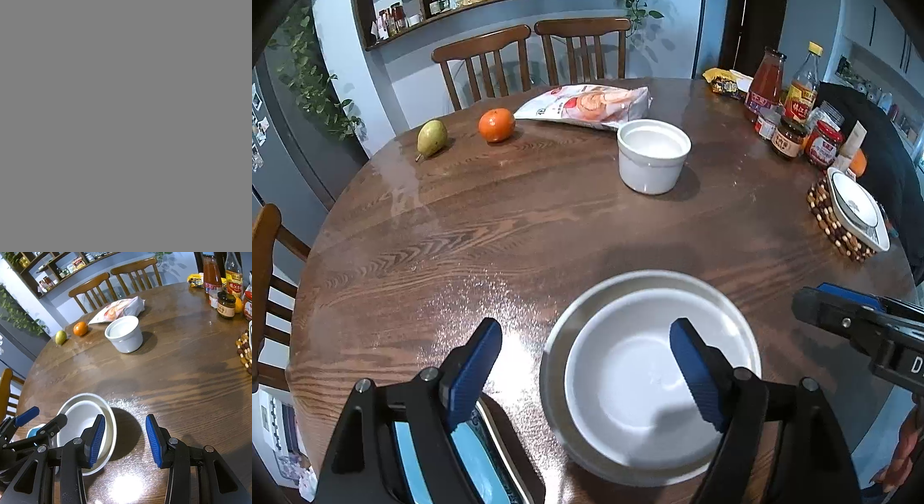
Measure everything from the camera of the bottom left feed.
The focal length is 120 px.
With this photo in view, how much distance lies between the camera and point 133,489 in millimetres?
145

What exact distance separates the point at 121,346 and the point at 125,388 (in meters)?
0.099

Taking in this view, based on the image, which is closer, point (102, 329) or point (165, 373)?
point (165, 373)

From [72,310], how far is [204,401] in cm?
161.3

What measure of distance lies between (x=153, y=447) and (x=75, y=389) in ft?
0.935

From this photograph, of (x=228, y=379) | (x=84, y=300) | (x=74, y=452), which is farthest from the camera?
(x=84, y=300)

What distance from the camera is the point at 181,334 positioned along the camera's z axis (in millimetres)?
278

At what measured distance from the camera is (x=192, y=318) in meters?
0.296

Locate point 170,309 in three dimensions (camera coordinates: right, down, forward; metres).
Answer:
(0.147, -0.233, 0.355)

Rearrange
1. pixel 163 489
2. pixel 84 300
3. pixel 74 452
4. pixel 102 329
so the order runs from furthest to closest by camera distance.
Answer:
pixel 84 300 → pixel 102 329 → pixel 163 489 → pixel 74 452

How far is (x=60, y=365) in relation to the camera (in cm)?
42.1

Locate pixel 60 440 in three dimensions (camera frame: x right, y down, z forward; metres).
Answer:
(-0.125, 0.115, 0.190)

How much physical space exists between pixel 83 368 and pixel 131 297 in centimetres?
42.3

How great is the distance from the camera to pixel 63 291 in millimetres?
1037

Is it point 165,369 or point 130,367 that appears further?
point 130,367

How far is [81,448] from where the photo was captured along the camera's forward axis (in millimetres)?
71

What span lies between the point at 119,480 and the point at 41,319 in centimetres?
162.8

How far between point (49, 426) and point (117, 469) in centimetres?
13.7

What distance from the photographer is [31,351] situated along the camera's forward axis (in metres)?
1.072

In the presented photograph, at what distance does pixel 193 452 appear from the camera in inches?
2.59

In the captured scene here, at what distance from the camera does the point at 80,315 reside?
4.452 ft

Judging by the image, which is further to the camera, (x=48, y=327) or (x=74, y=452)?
(x=48, y=327)

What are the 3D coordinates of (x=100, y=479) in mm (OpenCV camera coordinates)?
(-47, 188, 172)
